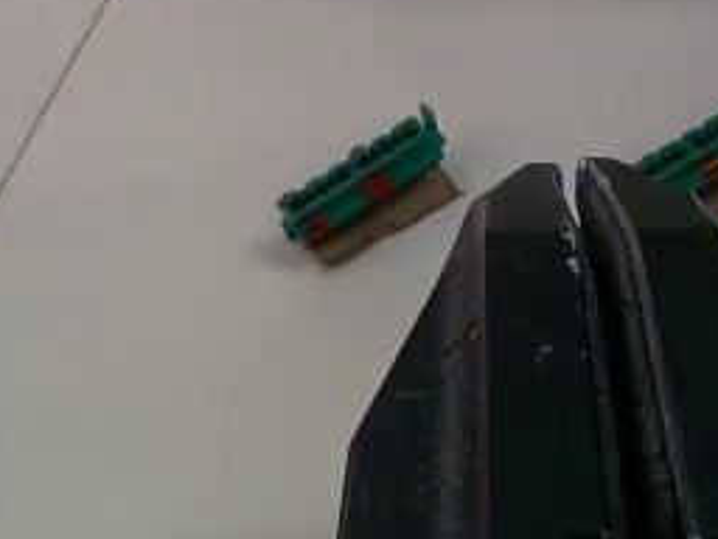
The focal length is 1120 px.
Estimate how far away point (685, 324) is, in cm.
6.9
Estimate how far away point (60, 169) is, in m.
0.330
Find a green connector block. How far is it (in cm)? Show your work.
Location: (385, 164)
Edge pixels: (284, 230), (438, 129)
Apparent span = √((438 − 284)² + (230 − 129)²) = 184 px
Actual span ≈ 4.8 cm
Depth = focal length × actual span ÷ apparent span = 1120 × 4.8 ÷ 184 = 29.2 cm
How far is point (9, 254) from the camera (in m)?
0.311
